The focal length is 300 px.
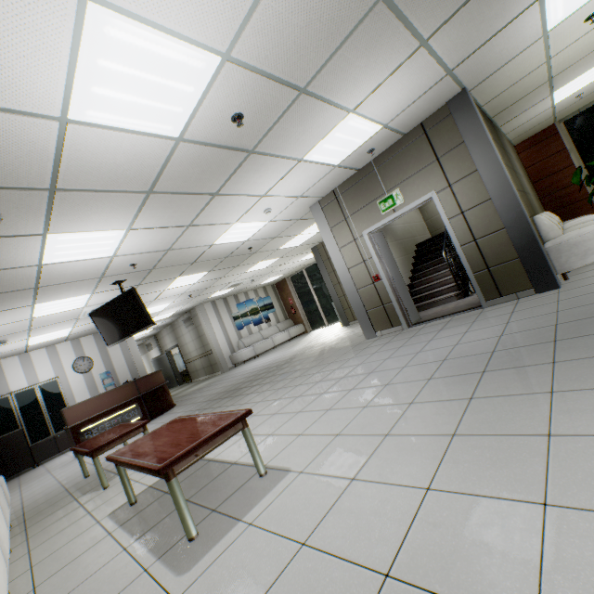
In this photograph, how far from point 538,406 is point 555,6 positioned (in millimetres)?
4705

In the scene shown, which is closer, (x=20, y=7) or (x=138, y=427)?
(x=20, y=7)

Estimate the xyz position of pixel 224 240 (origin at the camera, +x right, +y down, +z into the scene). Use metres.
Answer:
(-1.65, -1.27, 6.71)

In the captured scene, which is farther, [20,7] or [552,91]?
[552,91]

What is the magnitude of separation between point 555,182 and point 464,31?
773 cm

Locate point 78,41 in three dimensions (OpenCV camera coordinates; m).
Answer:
(-1.43, -1.67, 1.94)

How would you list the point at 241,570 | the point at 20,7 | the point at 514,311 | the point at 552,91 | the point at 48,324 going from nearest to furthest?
the point at 241,570 → the point at 20,7 → the point at 514,311 → the point at 552,91 → the point at 48,324

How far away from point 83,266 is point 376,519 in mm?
5688

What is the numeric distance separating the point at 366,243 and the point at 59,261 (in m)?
5.36

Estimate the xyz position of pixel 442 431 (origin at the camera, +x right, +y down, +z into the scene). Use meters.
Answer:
(0.99, 0.91, 2.02)

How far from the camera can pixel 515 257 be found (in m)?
4.58

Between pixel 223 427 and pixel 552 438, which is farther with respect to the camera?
pixel 223 427

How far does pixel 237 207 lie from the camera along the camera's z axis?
5.30 metres

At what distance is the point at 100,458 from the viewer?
19.4 feet

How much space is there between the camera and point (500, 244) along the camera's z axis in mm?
4664

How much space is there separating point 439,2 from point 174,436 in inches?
184

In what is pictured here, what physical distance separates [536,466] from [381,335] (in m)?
5.02

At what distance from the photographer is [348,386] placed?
12.6 ft

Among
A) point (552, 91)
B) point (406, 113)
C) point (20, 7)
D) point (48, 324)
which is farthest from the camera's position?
point (48, 324)

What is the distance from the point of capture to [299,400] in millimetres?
4141

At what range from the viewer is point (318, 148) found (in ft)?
14.6

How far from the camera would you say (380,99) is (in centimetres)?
390

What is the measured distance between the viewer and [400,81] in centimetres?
370
